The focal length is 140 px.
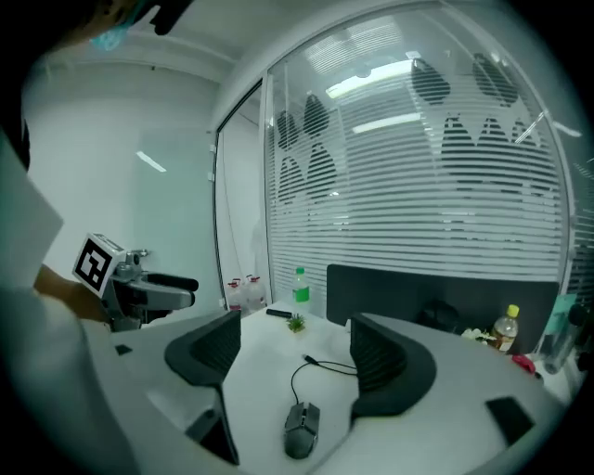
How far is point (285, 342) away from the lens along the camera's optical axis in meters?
0.413

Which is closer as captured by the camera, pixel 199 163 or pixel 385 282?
pixel 385 282

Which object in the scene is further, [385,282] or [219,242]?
[219,242]

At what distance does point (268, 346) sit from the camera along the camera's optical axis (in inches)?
15.60

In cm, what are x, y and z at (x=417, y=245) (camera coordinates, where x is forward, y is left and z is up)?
(34.1, -35.8, -0.8)

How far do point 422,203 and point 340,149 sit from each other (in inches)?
14.04

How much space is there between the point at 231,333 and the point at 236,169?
1982 mm

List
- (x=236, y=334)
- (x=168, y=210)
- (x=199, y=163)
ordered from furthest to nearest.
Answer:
1. (x=199, y=163)
2. (x=168, y=210)
3. (x=236, y=334)

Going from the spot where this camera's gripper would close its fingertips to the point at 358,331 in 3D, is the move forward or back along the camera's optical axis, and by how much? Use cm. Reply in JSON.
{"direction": "back", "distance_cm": 3.4}

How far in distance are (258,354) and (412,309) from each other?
1.559 ft

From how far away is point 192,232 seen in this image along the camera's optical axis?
1.181 meters

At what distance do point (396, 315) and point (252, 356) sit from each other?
45.1cm

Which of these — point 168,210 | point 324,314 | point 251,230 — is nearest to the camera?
point 324,314

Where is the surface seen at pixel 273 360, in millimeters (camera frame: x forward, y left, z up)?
(339, 70, -348)

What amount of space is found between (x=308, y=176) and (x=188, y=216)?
123.6 centimetres

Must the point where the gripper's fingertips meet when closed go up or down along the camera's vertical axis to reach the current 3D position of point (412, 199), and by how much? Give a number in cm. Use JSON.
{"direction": "up", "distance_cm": 18.3}

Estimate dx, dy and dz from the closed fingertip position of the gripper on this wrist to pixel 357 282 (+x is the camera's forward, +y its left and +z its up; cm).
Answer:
(30.2, -19.7, -7.1)

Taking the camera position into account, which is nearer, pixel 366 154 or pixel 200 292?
pixel 366 154

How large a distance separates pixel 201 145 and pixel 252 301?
1911mm

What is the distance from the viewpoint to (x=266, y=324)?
1.691 ft

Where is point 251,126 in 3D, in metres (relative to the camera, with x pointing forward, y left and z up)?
(1.601, 0.639, 1.656)

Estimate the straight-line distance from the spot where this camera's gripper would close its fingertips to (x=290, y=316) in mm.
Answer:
514

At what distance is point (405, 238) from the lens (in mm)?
363

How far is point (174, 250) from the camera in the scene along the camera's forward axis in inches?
42.63

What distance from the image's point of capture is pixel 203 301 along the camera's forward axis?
4.120ft

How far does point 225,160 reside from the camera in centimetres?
149.2

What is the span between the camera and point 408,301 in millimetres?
311
